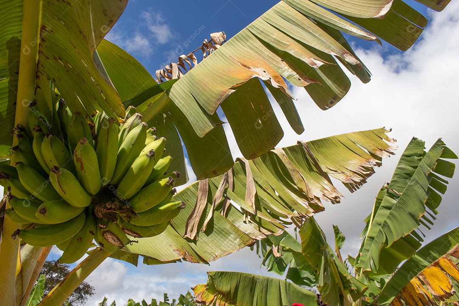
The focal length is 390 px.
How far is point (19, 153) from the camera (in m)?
0.823
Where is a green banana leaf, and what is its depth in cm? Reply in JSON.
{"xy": [264, 196], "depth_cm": 169.1}
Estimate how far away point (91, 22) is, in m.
0.766
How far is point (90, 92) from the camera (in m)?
0.902
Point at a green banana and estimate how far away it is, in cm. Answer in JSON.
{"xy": [52, 232], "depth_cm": 80.9}
